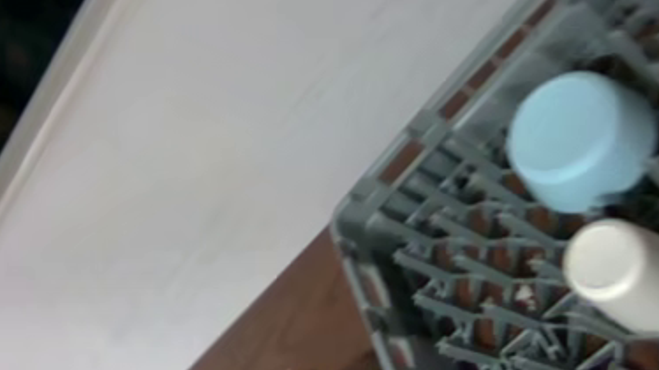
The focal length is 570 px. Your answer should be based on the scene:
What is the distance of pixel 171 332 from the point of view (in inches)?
34.97

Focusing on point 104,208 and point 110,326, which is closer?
point 104,208

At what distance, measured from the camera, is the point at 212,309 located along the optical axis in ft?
2.861

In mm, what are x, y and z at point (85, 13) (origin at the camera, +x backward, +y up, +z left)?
(-580, 162, 230)

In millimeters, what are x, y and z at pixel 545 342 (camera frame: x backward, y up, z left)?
(-464, -134, -184)

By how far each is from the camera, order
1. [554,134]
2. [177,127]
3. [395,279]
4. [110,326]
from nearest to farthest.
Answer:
[554,134] → [395,279] → [177,127] → [110,326]

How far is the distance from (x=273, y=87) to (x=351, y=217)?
0.543 ft

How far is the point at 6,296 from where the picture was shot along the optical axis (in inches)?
30.45

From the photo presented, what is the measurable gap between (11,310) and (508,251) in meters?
0.657

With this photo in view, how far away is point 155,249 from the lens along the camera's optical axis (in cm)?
77.0

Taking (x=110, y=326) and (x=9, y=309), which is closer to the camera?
(x=9, y=309)

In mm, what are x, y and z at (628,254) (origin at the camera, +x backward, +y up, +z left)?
(-346, -44, -191)

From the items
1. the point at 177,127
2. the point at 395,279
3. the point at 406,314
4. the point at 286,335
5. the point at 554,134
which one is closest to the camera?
the point at 554,134

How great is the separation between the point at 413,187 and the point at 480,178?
0.249 feet

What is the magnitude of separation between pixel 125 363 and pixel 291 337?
31.8 cm

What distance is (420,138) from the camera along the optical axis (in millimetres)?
591

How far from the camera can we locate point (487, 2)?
0.620 m

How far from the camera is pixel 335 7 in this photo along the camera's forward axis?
1.951ft

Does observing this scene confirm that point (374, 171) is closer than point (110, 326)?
Yes

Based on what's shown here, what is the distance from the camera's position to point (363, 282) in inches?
22.18

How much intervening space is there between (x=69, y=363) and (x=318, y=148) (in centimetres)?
52.9

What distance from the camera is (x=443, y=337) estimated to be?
0.554 meters

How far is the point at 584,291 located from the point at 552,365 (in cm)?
12.1
